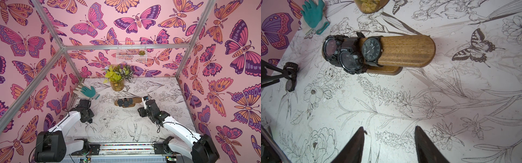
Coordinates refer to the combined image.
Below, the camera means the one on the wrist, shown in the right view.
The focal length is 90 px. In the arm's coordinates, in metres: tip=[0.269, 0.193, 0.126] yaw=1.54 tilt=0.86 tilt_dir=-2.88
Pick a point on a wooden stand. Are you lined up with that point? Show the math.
Wooden stand: pixel (406, 51)
Going straight down, the gripper lands at: (406, 124)
Offset right in the image ≈ 0.020 m
Offset up in the image ≈ 0.112 m
Image right, in the arm's axes = (cos(yaw), sin(yaw)) = (cos(1.54), sin(1.54)) = (0.031, 1.000)
Image up, in the arm's axes = (-sin(yaw), cos(yaw)) = (-1.000, 0.031)
Move = offset right × image right + offset up × image up = 0.020 × (0.031, 1.000) + 0.112 × (-1.000, 0.031) = (-0.111, 0.023) m
Target = tip + move = (0.269, 0.193) + (-0.111, 0.023) = (0.158, 0.216) m
Distance to move = √((-0.111)² + 0.023²) = 0.113 m
Lined up (within 0.02 m)? 0.113 ≥ 0.02, so no
